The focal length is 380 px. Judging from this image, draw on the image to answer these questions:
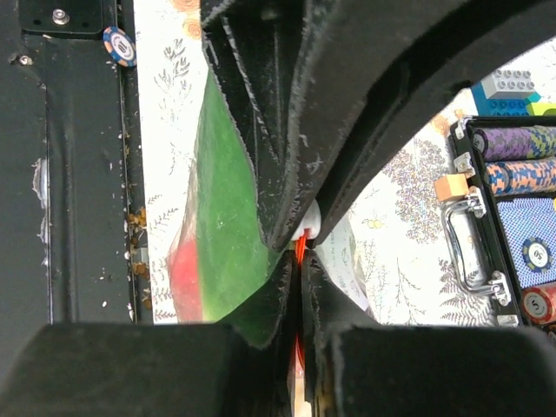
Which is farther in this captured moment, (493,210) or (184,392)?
(493,210)

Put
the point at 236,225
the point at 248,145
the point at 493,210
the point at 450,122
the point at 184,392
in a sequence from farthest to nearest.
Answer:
the point at 450,122 > the point at 493,210 > the point at 236,225 > the point at 248,145 > the point at 184,392

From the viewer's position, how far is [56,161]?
34.1 centimetres

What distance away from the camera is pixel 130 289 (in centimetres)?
32.7

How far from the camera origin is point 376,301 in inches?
14.70

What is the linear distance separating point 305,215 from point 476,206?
34.3 cm

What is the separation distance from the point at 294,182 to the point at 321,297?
1.23 inches

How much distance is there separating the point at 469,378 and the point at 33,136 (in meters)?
0.394

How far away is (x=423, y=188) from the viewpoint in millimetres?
425

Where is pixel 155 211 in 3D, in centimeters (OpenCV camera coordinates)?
(-11.1, 0.3, 35.0)

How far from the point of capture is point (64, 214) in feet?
1.084

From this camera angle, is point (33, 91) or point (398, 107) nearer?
point (398, 107)

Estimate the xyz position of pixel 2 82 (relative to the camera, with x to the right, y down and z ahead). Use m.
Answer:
(-0.244, -0.112, 0.347)

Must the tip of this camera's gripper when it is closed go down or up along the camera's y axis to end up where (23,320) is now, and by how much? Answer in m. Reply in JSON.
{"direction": "down", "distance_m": 0.067}

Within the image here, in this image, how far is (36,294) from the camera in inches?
12.11

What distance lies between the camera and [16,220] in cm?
31.9

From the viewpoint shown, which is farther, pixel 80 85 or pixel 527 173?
pixel 527 173

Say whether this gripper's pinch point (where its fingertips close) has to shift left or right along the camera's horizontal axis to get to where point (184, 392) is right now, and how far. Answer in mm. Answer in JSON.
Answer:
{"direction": "left", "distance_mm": 16}

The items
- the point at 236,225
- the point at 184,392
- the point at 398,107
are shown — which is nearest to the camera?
the point at 184,392

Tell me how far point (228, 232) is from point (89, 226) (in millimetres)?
222

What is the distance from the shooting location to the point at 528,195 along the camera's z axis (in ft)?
1.420

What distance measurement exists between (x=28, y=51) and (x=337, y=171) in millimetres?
377

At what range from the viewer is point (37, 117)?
1.135 ft

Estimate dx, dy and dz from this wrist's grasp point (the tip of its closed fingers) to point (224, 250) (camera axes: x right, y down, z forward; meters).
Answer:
(-0.032, -0.002, 0.017)

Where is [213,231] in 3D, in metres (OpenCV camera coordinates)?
(-0.028, 0.010, 0.168)

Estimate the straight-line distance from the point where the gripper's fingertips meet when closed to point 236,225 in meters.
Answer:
0.030

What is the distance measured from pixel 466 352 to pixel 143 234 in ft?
1.125
